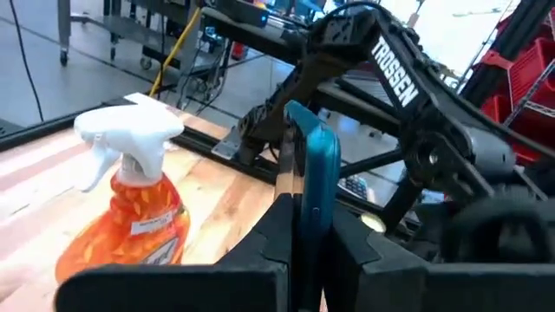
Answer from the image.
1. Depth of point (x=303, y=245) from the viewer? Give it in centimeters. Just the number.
7.7
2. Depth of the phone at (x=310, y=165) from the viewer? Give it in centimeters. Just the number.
7.2
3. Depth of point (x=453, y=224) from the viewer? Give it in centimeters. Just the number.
20.3
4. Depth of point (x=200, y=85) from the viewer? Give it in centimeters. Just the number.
316.9
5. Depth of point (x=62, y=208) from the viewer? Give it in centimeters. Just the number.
45.0
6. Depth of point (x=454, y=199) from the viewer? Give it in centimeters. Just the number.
22.3
